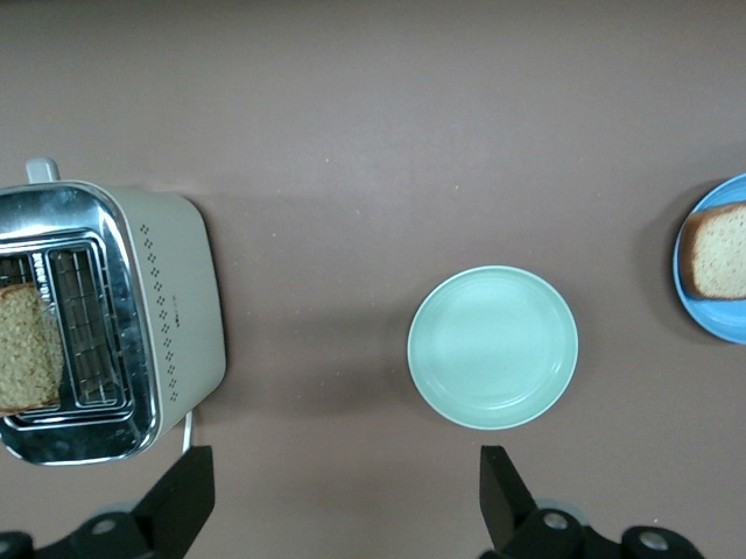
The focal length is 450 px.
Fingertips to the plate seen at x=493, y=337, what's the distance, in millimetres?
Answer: 412 millimetres
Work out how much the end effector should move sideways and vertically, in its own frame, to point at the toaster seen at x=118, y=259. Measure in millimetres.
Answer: left by 206 millimetres and up by 65 millimetres
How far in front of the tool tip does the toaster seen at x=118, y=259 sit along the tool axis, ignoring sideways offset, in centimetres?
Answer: 21.6 centimetres
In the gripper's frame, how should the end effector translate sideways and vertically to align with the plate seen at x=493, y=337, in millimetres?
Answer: right by 151 millimetres and down by 35 millimetres
